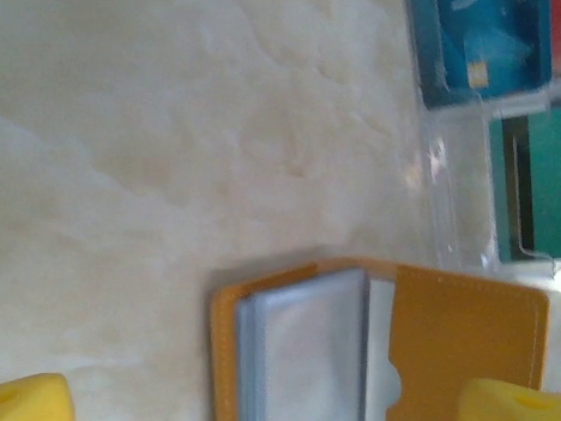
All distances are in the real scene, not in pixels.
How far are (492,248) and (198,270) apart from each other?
19.5 centimetres

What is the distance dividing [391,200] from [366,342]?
2.88 inches

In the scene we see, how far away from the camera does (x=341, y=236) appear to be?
215 mm

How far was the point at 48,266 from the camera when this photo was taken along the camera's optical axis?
0.416 ft

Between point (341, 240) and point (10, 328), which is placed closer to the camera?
point (10, 328)

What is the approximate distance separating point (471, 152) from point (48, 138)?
0.734 feet

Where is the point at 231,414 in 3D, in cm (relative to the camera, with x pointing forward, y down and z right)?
(16.5, 7.3, -1.7)

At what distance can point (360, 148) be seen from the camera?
0.724ft

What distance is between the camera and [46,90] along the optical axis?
0.406 ft

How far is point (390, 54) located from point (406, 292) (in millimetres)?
116

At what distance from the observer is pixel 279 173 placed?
186 mm

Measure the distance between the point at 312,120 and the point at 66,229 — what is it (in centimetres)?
10.8

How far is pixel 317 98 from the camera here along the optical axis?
0.198m

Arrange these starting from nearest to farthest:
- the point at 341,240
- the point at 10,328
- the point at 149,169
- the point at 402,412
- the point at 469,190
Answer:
the point at 10,328, the point at 149,169, the point at 402,412, the point at 341,240, the point at 469,190

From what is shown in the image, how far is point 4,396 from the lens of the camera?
0.253 feet

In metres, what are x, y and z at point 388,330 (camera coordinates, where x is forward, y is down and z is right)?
(0.201, 0.051, 0.046)

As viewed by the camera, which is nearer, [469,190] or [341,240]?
[341,240]

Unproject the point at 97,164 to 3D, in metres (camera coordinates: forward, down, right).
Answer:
(0.135, -0.013, -0.053)

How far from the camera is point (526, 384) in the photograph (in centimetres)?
16.1

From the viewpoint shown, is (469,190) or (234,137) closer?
(234,137)

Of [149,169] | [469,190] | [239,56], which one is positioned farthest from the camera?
[469,190]

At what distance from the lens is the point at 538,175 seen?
25.9 centimetres

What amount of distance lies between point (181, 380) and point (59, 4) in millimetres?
122
